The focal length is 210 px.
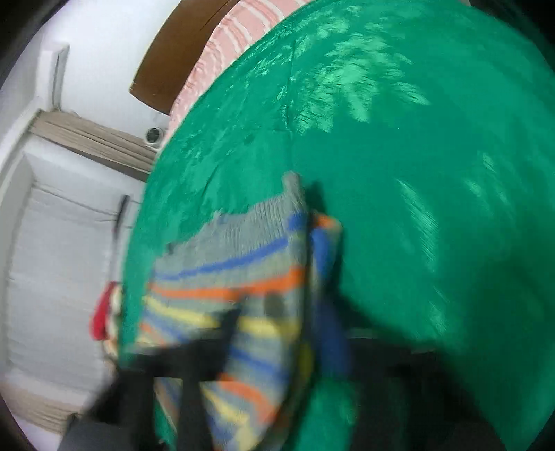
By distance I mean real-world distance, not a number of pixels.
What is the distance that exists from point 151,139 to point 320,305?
2245 mm

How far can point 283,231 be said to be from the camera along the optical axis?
0.107 metres

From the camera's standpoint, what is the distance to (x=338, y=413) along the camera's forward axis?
0.211 ft

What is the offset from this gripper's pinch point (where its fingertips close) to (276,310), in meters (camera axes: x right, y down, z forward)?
(-0.002, -0.003, -0.035)

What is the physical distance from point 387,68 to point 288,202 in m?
0.107

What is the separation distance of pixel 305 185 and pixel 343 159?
0.027 meters

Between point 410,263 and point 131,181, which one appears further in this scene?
point 131,181

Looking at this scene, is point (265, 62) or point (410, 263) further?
point (265, 62)

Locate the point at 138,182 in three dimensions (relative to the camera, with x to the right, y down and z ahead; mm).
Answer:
(-1575, -612, 1950)

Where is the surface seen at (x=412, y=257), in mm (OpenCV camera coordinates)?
(49, 7, 67)

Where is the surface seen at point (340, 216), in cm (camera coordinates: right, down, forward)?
(2.8, -1.0, 9.5)

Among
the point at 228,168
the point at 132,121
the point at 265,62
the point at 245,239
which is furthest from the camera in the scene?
the point at 132,121

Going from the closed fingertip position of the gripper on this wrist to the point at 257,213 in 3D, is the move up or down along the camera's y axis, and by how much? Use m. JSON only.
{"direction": "up", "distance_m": 0.052}

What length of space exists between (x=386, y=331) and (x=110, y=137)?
259.1 cm

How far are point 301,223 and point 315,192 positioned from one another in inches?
0.85

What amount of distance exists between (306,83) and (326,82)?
30mm

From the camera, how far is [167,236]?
0.306 m

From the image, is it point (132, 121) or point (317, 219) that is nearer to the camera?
point (317, 219)

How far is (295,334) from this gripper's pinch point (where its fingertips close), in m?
0.046

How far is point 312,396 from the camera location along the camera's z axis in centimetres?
7.8

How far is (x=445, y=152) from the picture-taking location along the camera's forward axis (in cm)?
6.1

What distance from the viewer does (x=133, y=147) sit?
68.73 inches

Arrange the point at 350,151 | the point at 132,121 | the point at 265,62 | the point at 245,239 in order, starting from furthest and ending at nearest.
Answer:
the point at 132,121 > the point at 265,62 > the point at 245,239 > the point at 350,151

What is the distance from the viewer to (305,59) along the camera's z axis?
0.160 meters

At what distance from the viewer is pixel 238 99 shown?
0.270 metres

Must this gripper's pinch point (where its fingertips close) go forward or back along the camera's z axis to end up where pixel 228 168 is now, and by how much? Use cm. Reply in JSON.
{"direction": "forward", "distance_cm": 7.2}

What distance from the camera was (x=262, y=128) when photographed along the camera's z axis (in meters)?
0.174
